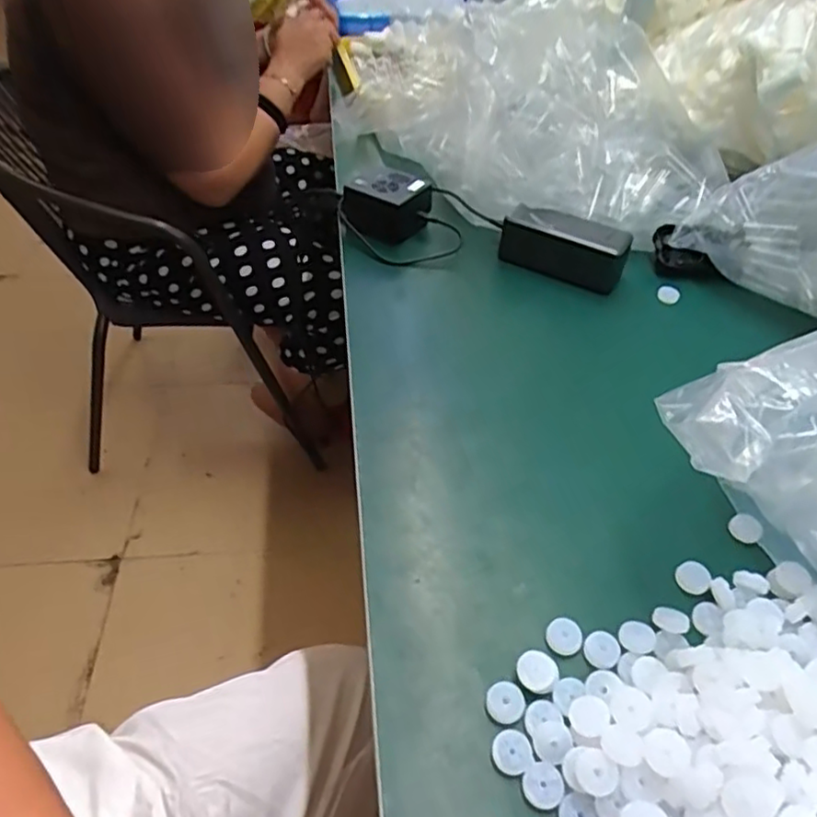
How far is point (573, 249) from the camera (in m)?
0.661
